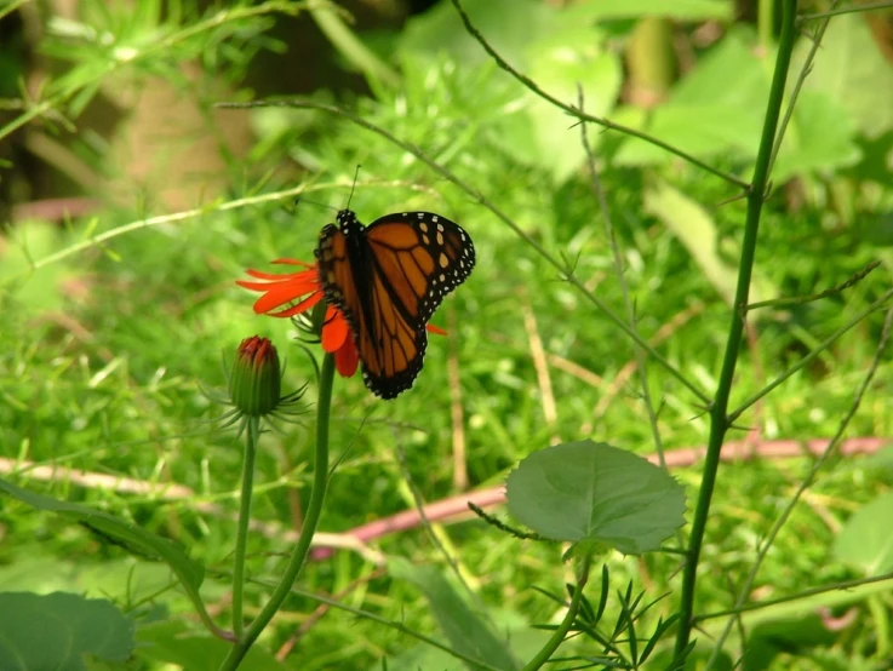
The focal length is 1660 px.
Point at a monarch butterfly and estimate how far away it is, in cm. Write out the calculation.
Pixel: (390, 287)
Edges: (381, 396), (400, 214)
Apparent span = √((400 − 381)² + (396 − 214)²) = 183 px
Real span ≈ 6.1 cm
Distance from the camera = focal length × real span / apparent span = 1660 × 6.1 / 183 = 55.3 cm
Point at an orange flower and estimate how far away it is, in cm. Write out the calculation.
Pixel: (304, 303)
Edges: (248, 271), (445, 334)
Apparent span = √((445 − 248)² + (334 − 271)²) = 207 px
Real span ≈ 6.4 cm
Distance from the camera = focal length × real span / apparent span = 1660 × 6.4 / 207 = 51.3 cm
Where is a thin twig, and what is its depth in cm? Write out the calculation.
Pixel: (625, 287)
Edges: (578, 87), (680, 538)
Apparent span = √((680 − 578)² + (538 − 87)²) = 462 px
Real span ≈ 16.2 cm
Distance from the camera = focal length × real span / apparent span = 1660 × 16.2 / 462 = 58.2 cm
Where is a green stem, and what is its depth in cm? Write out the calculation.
Pixel: (308, 523)
Edges: (238, 666), (332, 356)
Apparent span = √((332 − 238)² + (666 − 356)²) = 324 px
Real span ≈ 9.4 cm
Distance from the camera = focal length × real span / apparent span = 1660 × 9.4 / 324 = 48.2 cm
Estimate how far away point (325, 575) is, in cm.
81.6
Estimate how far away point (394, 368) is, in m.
0.54
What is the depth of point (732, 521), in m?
0.81
